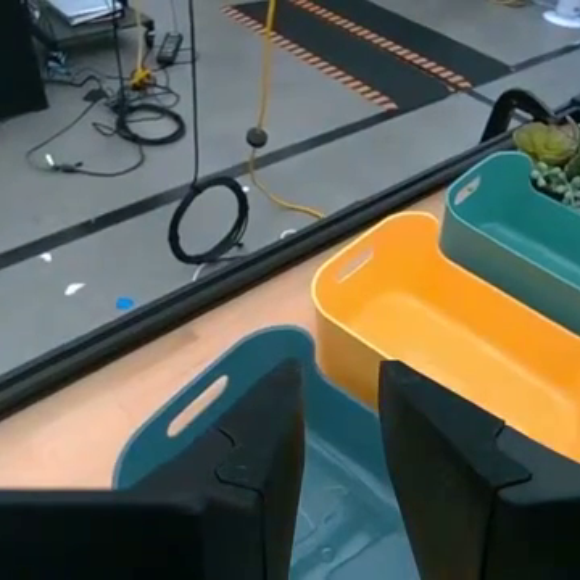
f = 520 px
To open up space between the gripper and the dark teal plastic bin located at (495,247), which way should the gripper move sideways? Answer: left
Is 44 cm forward too far, in the sense that the gripper's fingertips would go past the dark teal plastic bin located at (495,247)? Yes or no? Answer: yes
